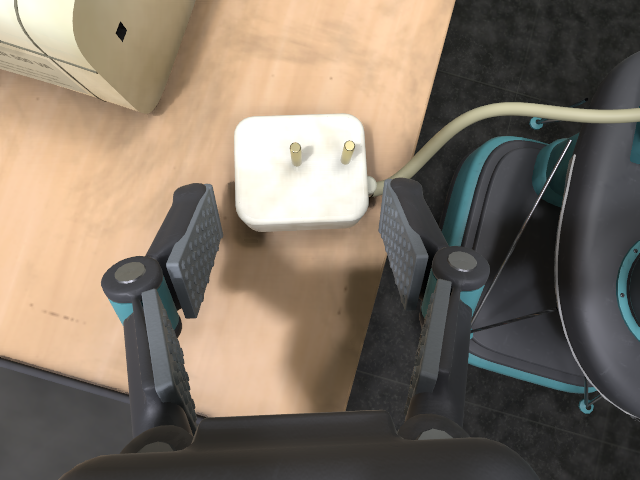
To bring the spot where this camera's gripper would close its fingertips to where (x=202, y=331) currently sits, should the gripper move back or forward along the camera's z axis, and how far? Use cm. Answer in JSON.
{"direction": "forward", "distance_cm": 2.5}

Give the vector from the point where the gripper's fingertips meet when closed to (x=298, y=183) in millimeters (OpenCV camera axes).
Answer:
(-1, -16, 7)

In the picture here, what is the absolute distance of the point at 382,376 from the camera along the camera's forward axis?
2.927ft

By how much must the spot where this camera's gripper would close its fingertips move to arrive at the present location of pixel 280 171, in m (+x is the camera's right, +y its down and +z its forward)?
(-0.008, -0.021, 0.007)

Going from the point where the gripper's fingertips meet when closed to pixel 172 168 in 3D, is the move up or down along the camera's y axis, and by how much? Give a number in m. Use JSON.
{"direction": "up", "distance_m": 0.027}

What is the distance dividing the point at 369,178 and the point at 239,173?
5.2 cm

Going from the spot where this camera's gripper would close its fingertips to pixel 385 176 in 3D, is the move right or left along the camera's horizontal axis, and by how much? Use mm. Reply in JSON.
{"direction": "right", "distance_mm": 38}

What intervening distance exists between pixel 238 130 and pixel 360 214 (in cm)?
5.8

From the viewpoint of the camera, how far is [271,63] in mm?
175

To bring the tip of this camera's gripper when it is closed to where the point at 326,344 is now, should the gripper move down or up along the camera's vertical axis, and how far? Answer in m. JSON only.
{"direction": "down", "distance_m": 0.052}

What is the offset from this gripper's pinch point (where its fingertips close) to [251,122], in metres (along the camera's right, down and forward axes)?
(-0.020, -0.040, 0.009)

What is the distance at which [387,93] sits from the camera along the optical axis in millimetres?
175

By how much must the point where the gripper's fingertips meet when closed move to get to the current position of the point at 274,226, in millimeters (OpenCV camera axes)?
(-11, 1, 11)

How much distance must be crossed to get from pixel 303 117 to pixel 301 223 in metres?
0.04

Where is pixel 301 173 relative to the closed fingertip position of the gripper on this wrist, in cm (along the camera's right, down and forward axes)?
(0.0, -2.0, 0.7)

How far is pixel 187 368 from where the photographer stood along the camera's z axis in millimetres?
160

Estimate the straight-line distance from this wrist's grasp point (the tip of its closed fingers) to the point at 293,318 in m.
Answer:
0.05

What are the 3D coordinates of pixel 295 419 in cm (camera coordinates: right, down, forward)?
(-0.4, 2.9, 6.0)

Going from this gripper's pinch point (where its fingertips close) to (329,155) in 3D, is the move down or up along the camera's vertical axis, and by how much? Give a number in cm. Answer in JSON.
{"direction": "up", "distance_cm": 2.7}

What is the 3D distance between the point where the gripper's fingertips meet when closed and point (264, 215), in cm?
1.5
